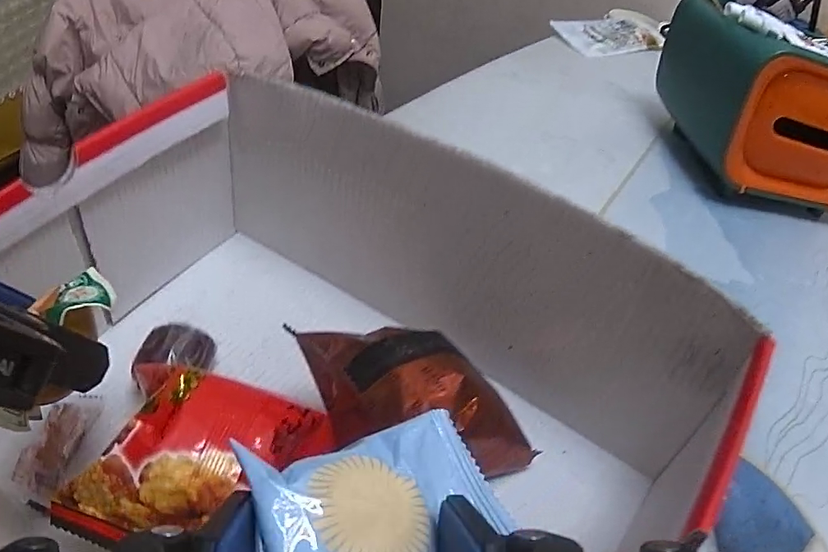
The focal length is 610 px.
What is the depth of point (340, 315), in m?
0.32
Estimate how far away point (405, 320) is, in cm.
30.9
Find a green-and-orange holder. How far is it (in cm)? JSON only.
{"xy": [784, 126], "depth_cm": 35.7}
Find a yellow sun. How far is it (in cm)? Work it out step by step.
Pixel: (356, 528)
Opposite edges: (319, 530), (424, 501)
Size in pixels = sqrt((424 - 319)**2 + (530 - 501)**2) = 109 px
Actual size ~ 2.6 cm
Distance = focal length * actual size / size in pixels = 610 * 2.6 / 109 = 14.6 cm
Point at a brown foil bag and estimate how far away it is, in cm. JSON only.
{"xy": [414, 388], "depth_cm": 21.5}
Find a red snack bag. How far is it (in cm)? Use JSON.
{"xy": [200, 446], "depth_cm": 19.4}
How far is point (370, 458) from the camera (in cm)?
14.8
